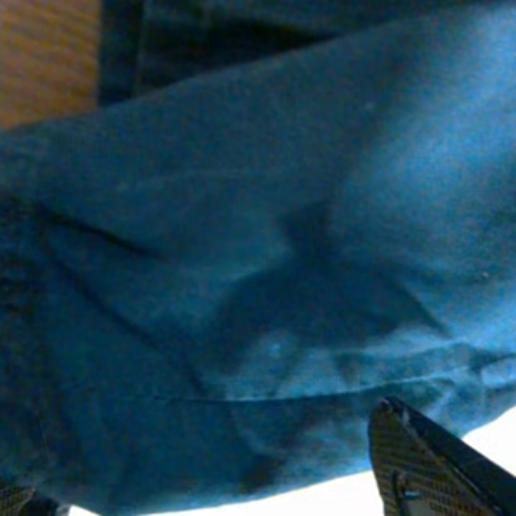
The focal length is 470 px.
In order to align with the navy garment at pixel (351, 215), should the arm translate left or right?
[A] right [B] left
A
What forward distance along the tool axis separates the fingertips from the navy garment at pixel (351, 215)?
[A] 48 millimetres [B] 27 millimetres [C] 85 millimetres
A
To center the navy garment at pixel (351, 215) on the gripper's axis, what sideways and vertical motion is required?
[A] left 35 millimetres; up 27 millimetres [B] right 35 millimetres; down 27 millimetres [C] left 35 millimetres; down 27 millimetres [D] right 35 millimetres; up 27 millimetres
D
